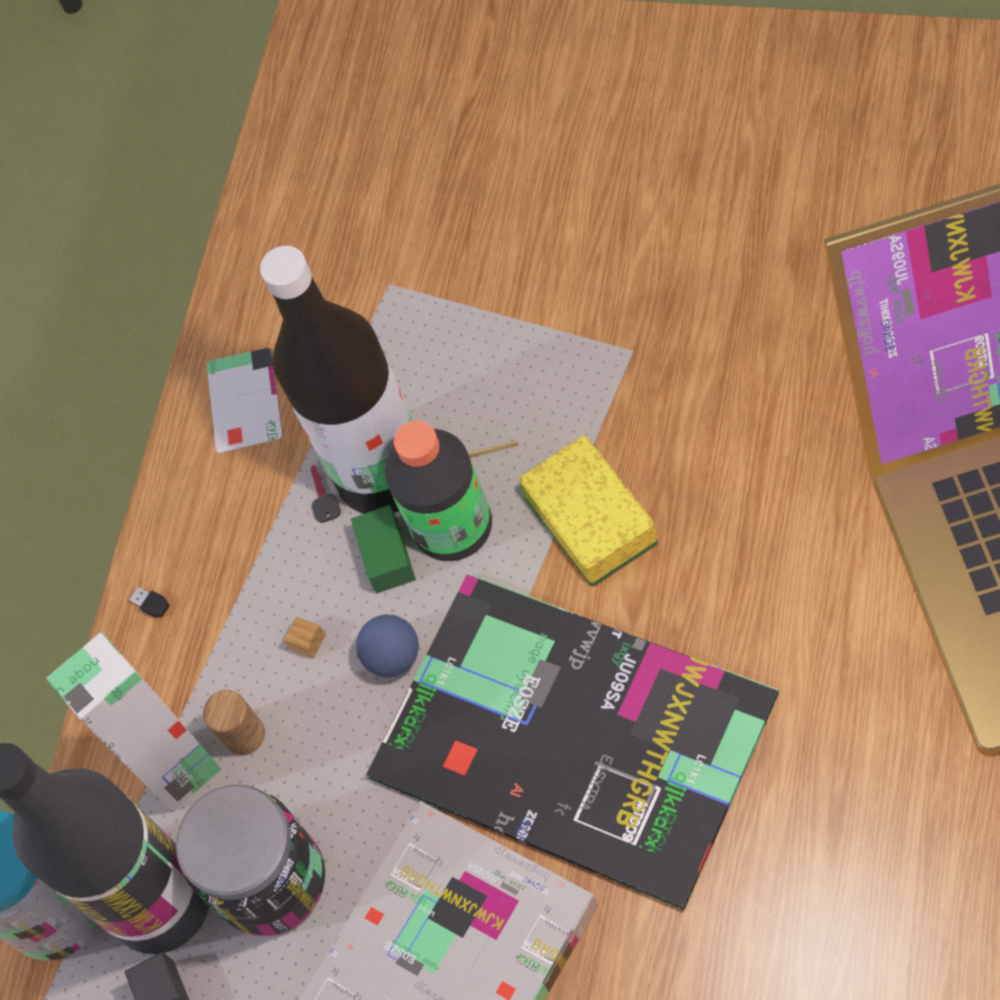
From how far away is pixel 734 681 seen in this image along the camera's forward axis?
1.50 meters

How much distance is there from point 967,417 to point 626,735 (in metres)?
0.34

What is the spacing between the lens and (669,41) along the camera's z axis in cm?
177.5

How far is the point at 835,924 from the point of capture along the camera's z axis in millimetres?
1427

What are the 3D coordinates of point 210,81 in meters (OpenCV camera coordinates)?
(-0.388, -0.560, 2.819)

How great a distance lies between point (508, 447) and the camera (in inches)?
64.05

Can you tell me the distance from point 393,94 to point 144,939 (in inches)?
29.53

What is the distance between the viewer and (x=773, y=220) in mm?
1680

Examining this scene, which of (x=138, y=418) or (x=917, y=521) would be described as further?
(x=138, y=418)

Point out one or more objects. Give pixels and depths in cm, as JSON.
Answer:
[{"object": "ball", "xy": [387, 645], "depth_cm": 152.4}]

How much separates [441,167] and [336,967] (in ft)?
2.23

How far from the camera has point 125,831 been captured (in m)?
1.34

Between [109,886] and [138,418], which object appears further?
[138,418]

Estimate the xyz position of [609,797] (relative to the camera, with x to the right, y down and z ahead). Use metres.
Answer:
(0.077, 0.209, 1.483)

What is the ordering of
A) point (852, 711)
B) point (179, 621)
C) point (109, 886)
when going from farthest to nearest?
point (179, 621)
point (852, 711)
point (109, 886)

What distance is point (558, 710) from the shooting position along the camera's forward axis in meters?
1.52

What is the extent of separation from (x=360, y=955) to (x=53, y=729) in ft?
3.54

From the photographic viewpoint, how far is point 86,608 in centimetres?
250.0
